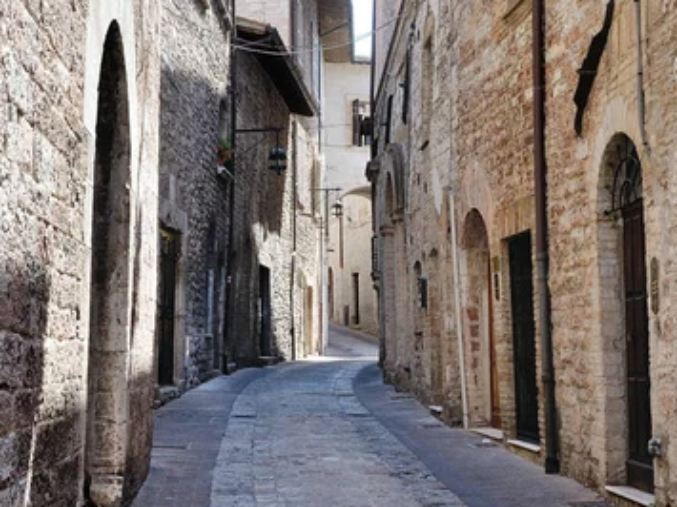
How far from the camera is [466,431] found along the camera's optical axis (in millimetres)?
11178

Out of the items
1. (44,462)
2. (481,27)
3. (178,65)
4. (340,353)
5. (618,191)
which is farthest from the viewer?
(340,353)

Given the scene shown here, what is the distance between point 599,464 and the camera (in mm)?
7421

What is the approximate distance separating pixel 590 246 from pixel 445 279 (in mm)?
4571

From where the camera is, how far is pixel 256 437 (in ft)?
33.6

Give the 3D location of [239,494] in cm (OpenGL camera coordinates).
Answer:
(-62, -151, -723)

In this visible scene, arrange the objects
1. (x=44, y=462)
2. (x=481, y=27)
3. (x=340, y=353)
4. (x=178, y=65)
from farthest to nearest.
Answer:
(x=340, y=353) → (x=178, y=65) → (x=481, y=27) → (x=44, y=462)

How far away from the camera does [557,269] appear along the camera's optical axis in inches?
332

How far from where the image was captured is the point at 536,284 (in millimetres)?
8801

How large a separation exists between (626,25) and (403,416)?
6838 mm

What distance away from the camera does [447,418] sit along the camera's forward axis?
1187cm

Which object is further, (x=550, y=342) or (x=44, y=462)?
(x=550, y=342)

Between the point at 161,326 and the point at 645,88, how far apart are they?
8504 millimetres

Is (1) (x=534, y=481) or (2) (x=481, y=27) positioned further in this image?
(2) (x=481, y=27)

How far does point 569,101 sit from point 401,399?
25.3 ft

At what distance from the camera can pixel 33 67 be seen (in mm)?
3801

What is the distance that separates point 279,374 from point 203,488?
12.0 metres

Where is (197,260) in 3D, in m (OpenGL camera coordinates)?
(-1.86, -0.09, -15.17)

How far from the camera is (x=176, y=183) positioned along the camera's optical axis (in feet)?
44.1

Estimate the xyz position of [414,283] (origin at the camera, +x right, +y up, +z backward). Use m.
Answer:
(0.98, -0.38, -14.83)

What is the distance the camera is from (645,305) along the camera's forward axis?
7.00 meters

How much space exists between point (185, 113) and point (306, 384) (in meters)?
5.07

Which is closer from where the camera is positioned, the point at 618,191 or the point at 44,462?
the point at 44,462
